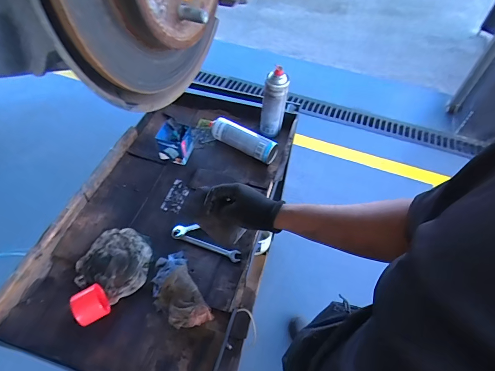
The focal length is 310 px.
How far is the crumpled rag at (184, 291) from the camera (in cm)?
66.2
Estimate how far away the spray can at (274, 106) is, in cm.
89.6
